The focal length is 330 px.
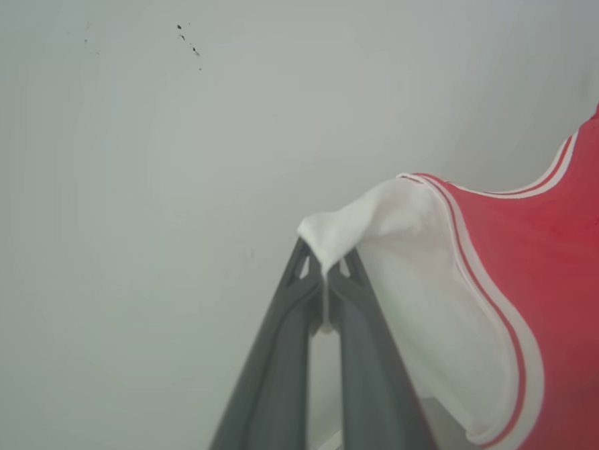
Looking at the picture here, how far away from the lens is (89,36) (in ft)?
1.106

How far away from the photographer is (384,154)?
0.474 meters

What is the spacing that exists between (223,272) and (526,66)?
573mm

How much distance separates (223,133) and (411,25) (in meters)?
0.293

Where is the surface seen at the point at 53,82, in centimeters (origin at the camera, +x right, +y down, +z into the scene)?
(-24.7, -14.4, 34.4)

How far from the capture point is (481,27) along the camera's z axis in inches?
17.18

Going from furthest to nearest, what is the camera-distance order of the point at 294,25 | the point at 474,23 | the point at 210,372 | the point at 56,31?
the point at 210,372 > the point at 474,23 > the point at 294,25 > the point at 56,31

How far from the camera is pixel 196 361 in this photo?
0.514m

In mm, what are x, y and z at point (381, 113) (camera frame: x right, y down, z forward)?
(117, -160, 452)

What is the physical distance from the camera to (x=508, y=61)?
46.4 centimetres

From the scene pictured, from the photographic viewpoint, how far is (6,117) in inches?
13.39

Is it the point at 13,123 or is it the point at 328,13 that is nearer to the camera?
the point at 13,123

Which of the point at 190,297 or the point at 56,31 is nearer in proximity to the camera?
the point at 56,31

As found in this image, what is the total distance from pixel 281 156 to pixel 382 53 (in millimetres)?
197

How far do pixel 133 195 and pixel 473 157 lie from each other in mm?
501

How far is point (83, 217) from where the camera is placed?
394 mm

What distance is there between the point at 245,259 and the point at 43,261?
22.7 cm

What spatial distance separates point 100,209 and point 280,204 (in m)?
0.210

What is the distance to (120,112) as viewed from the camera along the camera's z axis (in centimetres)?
36.9

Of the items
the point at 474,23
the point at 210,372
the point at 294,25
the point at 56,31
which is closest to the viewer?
the point at 56,31

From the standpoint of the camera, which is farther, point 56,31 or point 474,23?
point 474,23

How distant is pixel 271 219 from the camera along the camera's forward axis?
0.468m

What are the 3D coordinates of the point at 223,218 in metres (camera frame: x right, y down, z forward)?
(-0.099, -0.009, 0.448)
